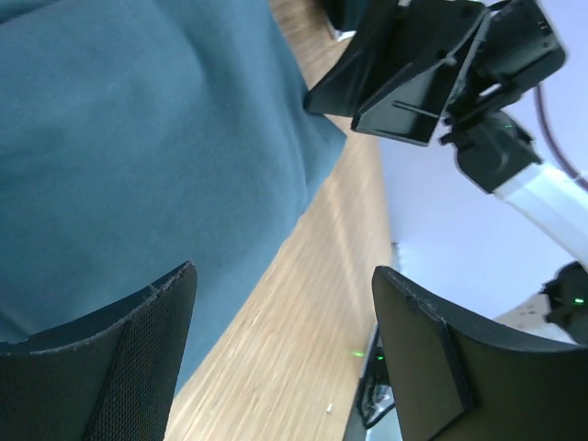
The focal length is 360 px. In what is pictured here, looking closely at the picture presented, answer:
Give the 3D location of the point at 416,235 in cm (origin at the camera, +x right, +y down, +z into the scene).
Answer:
(28.4, 3.1, 84.2)

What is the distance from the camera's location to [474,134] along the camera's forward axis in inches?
13.34

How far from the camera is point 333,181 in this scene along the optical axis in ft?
1.562

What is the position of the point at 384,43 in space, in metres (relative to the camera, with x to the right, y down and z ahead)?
(0.071, -0.141, 0.283)

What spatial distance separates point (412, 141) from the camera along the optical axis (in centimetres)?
26.7

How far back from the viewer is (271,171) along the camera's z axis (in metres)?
0.221

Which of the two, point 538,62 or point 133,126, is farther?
point 538,62

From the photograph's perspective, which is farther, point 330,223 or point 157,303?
point 330,223

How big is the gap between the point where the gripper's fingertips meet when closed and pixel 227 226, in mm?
62

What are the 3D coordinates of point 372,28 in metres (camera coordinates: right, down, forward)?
(0.059, -0.149, 0.274)

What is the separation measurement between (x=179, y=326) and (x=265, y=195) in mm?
110

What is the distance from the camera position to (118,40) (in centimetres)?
15.9

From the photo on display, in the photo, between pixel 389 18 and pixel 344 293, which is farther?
pixel 344 293

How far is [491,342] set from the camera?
0.064 meters

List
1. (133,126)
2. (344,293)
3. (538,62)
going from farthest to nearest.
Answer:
(344,293) > (538,62) > (133,126)

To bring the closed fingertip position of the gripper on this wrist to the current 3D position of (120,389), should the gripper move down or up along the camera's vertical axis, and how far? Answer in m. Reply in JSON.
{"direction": "down", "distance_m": 0.019}

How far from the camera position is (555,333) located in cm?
42.4

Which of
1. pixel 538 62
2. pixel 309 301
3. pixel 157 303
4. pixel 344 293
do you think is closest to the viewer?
pixel 157 303

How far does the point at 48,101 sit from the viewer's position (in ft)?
0.443

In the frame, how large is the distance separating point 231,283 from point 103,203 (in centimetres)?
7.8

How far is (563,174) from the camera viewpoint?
357mm

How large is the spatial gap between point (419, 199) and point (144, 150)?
0.697 m

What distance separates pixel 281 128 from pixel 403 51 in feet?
0.422

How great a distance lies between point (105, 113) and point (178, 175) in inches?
1.73

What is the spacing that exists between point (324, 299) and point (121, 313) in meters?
0.383

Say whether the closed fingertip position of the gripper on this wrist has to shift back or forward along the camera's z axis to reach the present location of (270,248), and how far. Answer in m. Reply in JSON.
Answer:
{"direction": "forward", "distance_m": 0.075}

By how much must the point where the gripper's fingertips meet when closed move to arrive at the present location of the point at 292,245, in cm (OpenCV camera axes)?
(0.1, 0.6, 22.0)
